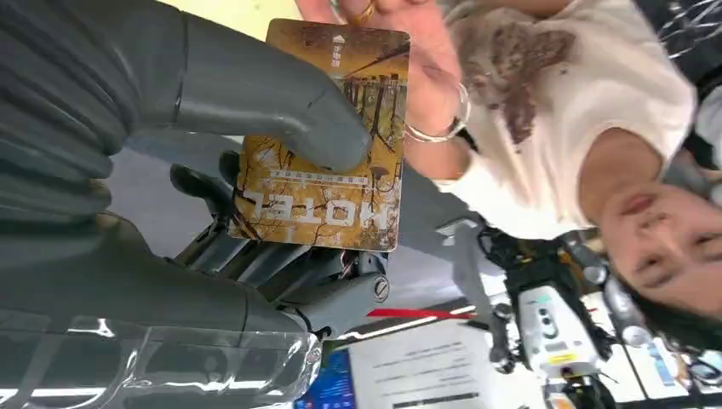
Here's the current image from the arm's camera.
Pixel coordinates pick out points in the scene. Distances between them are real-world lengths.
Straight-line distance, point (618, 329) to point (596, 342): nine centimetres.
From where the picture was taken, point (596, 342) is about one hundred forty-two centimetres away.
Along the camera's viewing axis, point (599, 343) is one hundred forty-two centimetres out.
